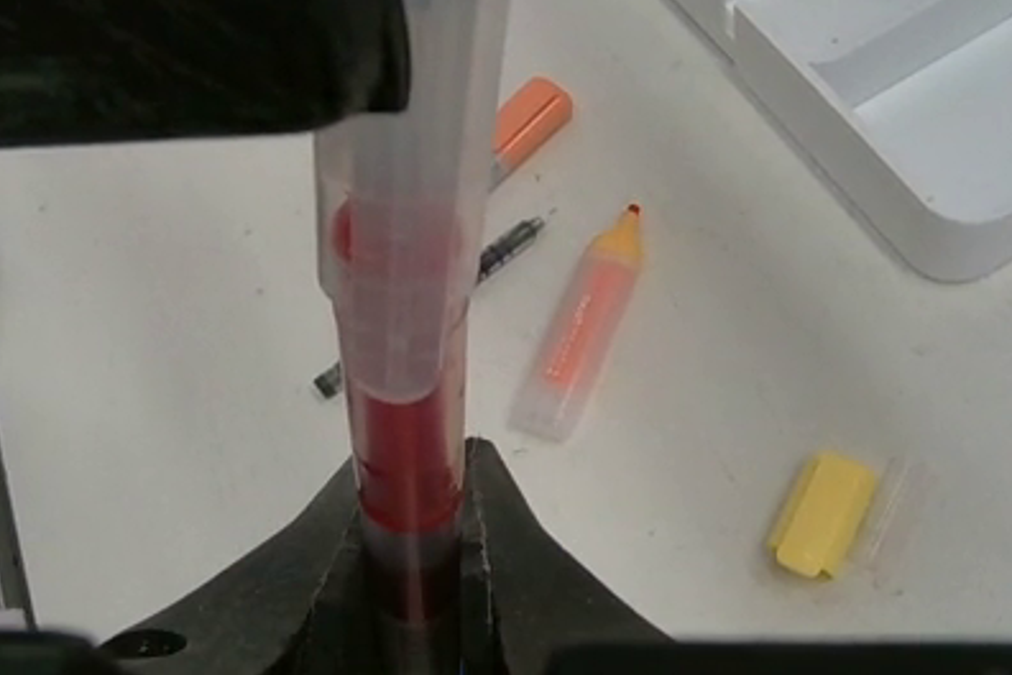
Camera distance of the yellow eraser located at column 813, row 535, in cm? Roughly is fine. Maybe 33 centimetres.
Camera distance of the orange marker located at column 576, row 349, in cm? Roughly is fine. Maybe 38 centimetres.
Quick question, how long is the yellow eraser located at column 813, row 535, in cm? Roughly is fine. About 4 centimetres.
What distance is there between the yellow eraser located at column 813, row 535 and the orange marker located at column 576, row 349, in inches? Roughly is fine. Around 4 inches, point to point.
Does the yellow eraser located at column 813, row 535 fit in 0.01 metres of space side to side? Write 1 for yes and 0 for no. 0
